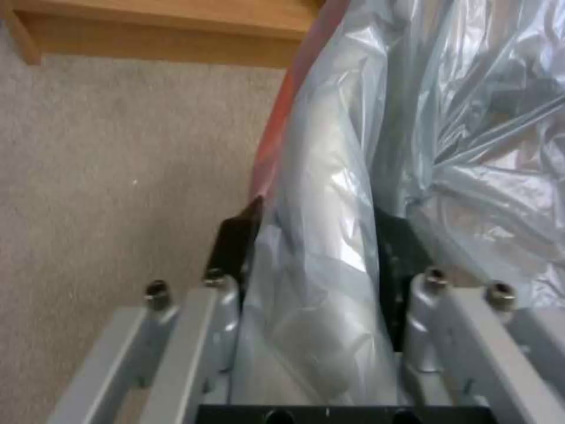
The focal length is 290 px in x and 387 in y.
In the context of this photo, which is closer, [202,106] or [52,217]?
[52,217]

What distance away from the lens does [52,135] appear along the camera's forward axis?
0.321 metres

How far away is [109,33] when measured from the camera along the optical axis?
1.115 ft

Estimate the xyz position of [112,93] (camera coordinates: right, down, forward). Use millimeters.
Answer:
(-211, -110, 353)

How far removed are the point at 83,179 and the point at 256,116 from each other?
21.5 cm

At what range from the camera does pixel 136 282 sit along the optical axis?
0.995 feet

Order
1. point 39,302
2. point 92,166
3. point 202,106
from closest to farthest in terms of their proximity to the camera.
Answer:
point 39,302 < point 92,166 < point 202,106

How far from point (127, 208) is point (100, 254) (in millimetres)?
45

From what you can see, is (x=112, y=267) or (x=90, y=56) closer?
(x=112, y=267)

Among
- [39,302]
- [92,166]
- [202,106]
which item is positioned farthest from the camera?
[202,106]

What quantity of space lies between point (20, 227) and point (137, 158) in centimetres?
12.1

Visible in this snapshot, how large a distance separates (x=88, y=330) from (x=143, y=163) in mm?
146

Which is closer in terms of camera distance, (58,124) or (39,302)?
(39,302)

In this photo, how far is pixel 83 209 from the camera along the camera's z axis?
1.009 ft

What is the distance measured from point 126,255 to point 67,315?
65 millimetres

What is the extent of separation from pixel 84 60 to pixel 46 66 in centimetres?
4.0

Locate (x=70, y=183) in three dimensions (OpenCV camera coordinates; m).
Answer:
(-0.232, -0.023, 0.312)

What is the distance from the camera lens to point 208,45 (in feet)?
1.238

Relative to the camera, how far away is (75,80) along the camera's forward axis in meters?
0.346

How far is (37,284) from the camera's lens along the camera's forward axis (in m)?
0.276

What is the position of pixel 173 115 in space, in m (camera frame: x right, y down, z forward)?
(-0.139, -0.092, 0.367)

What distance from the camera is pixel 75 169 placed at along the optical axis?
318 millimetres

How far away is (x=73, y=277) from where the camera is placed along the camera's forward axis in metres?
0.286
